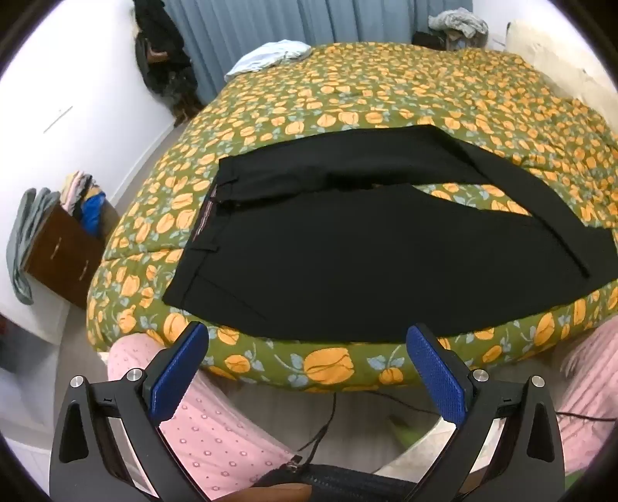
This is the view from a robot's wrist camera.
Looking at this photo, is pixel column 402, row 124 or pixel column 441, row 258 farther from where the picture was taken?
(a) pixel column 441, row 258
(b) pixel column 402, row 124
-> (b) pixel column 402, row 124
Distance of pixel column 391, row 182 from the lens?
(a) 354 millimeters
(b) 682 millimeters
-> (a) 354 millimeters
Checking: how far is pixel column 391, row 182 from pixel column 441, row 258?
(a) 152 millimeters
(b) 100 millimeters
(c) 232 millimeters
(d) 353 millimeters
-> (a) 152 millimeters
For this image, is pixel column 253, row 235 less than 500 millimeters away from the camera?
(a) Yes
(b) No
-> (a) Yes
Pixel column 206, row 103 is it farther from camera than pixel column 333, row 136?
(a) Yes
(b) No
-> (a) Yes
